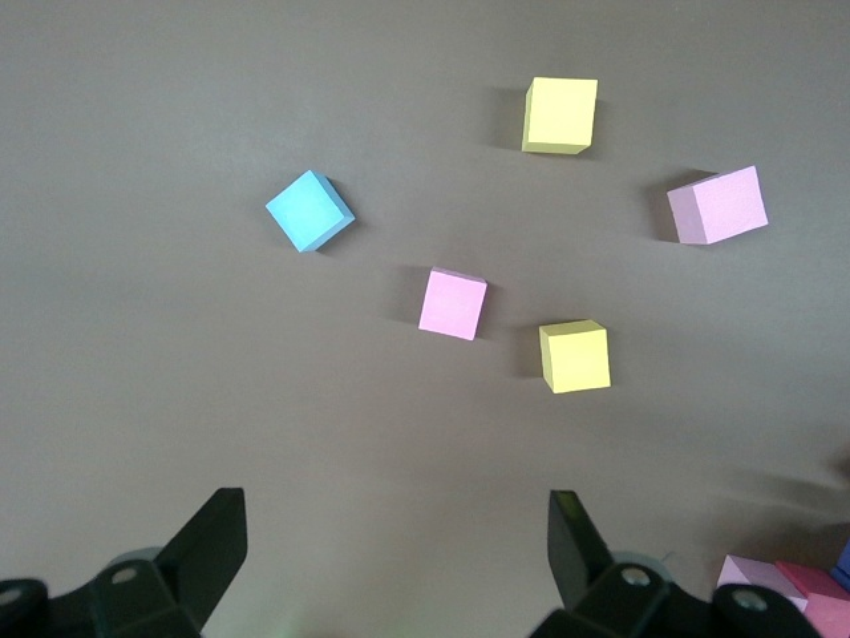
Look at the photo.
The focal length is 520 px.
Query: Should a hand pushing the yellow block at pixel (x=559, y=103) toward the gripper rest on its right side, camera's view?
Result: yes
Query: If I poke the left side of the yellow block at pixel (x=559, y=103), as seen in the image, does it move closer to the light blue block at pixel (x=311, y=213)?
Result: no
